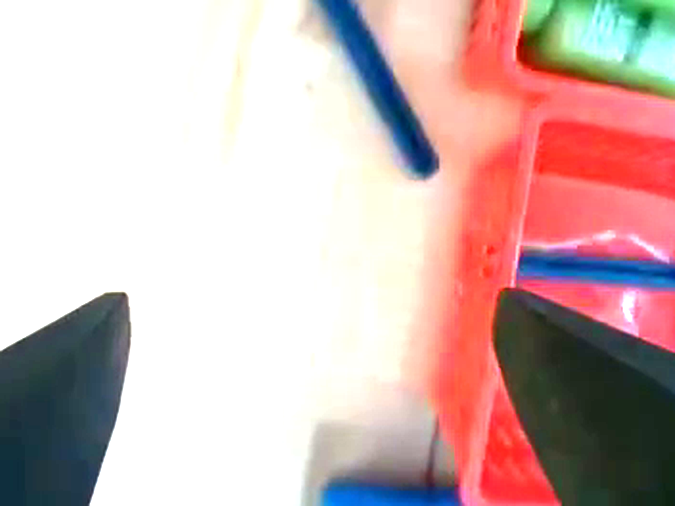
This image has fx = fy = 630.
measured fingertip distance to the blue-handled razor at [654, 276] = 18 cm
